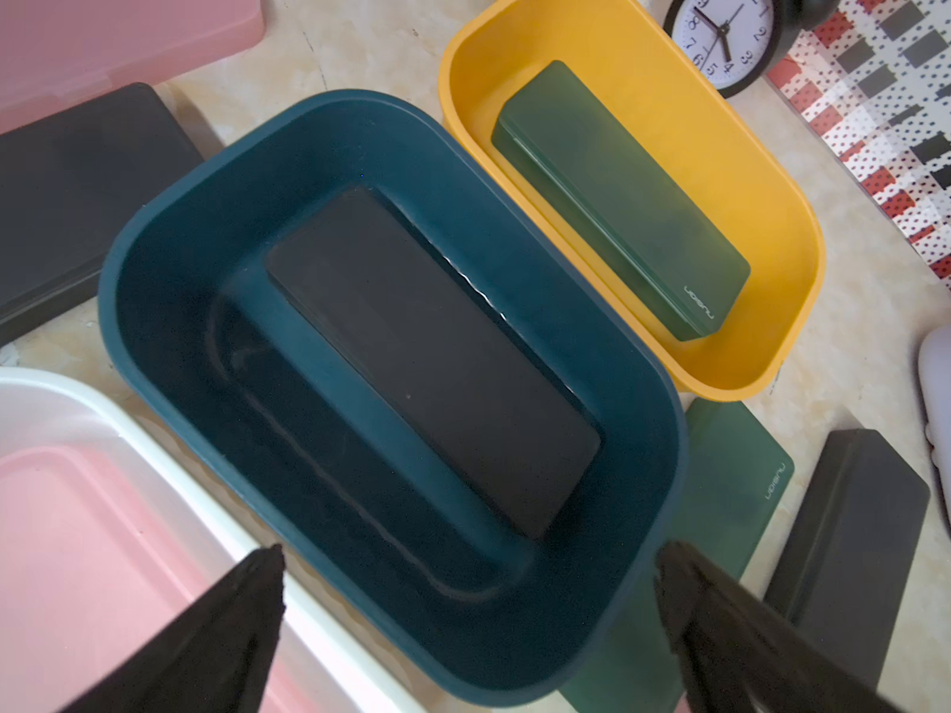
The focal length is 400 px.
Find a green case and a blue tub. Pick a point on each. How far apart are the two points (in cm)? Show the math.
Green case: at (560, 137), depth ≈ 26.2 cm
Blue tub: at (492, 605), depth ≈ 21.4 cm
Offset in the image plane ≈ 26.1 cm
Depth offset = 26.2 - 21.4 = 4.8 cm
Total distance = √(offset in the image plane² + depth offset²) = √(26.1² + 4.8²) = 26.5 cm
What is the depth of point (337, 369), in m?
0.218
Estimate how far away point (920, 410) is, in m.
0.352
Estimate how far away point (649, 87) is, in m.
0.267
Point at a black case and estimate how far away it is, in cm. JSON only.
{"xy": [9, 216], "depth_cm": 17.6}
